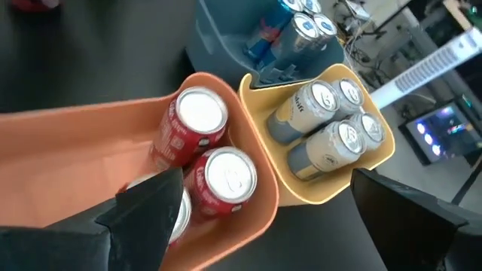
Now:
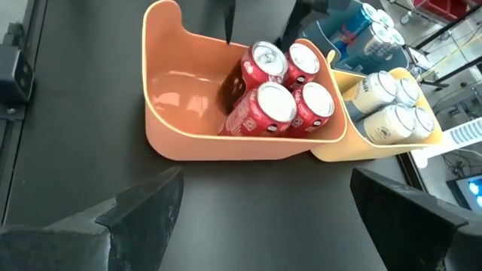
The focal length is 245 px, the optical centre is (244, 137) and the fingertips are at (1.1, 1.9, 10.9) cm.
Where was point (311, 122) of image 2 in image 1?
[227, 210]
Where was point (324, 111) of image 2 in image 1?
[243, 191]
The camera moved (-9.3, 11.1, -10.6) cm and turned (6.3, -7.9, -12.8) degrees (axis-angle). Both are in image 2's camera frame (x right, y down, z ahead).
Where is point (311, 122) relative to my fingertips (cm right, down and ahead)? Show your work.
Match in image 1: (227, 210)
Lens distortion: small
Corrected for the turn = (227, 210) rotated by (-6.3, 7.9, 12.8) degrees = (241, 238)
Disparity in y = 238 - 122 = 116 px
Pixels from centre = 238 - 137 = 101 px
Depth = (focal length · move down - pixels from centre · move ahead) / disparity = (245 · 11.1 - 101 · (-10.6)) / 116 = (2719.5 - (-1070.6)) / 116 = 3790.1 / 116 = 32.7 cm
Right of the camera = (x - centre x) · depth / focal length = (311 - 244) · 32.7 / 245 = 8.9 cm
Down from the camera = (y - centre y) · depth / focal length = (122 - 137) · 32.7 / 245 = -2.0 cm
Offset = (right, down, depth) - fingertips = (8.9, -2.0, 32.7) - (1.1, 1.9, 10.9) = (7.8, -3.9, 21.8) cm
Between the fingers? no
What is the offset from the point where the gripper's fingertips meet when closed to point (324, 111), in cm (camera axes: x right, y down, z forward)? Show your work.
Match in image 1: (243, 191)
Lens distortion: small
Corrected for the turn = (243, 191) rotated by (-6.3, 7.9, 12.8) degrees = (262, 222)
Disparity in y = 222 - 111 = 111 px
Pixels from centre = 222 - 137 = 85 px
Depth = (focal length · move down - pixels from centre · move ahead) / disparity = (245 · 11.1 - 85 · (-10.6)) / 111 = (2719.5 - (-901)) / 111 = 3620.5 / 111 = 32.6 cm
Right of the camera ≈ 10.8 cm
Down from the camera ≈ -3.4 cm
Offset = (right, down, depth) - fingertips = (10.8, -3.4, 32.6) - (1.1, 1.9, 10.9) = (9.7, -5.3, 21.7) cm
Between the fingers? no
